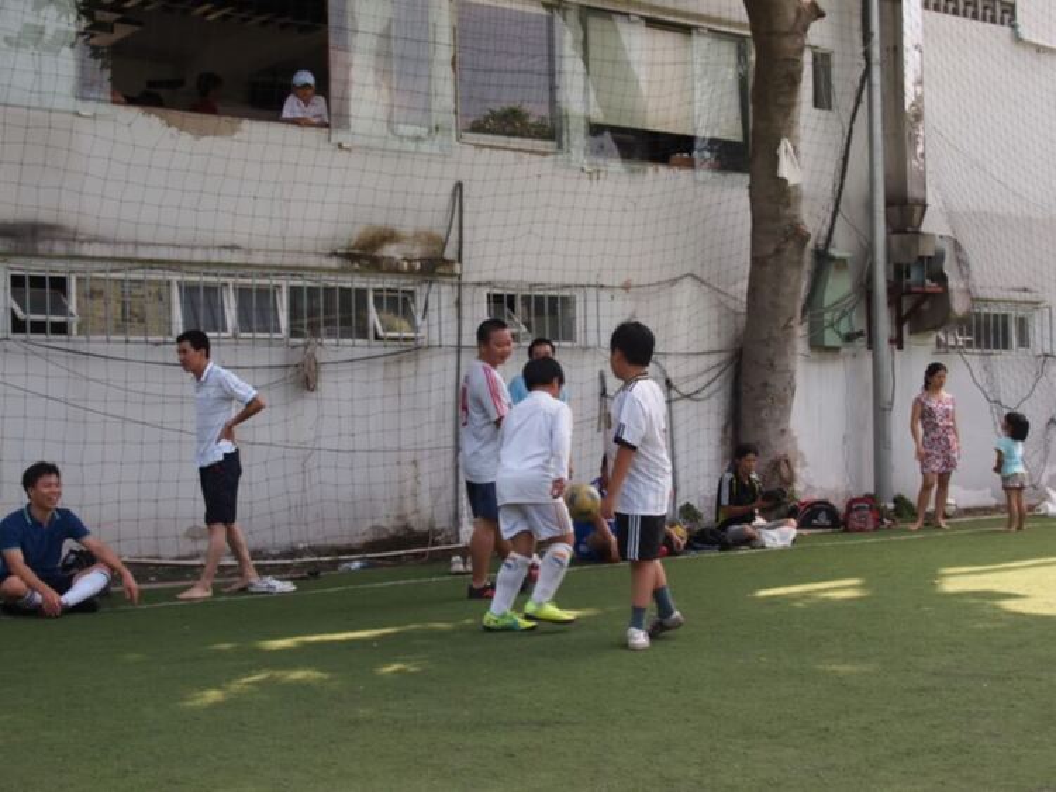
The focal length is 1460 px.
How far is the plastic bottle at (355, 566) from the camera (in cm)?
1221.9
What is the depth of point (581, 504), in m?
11.102
